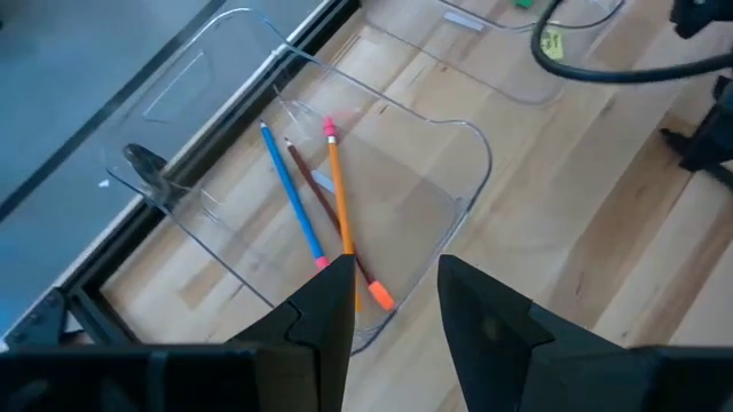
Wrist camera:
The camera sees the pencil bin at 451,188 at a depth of 335 millimeters.
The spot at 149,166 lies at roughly 359 millimeters from the camera.
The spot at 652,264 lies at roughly 288 millimeters from the camera.
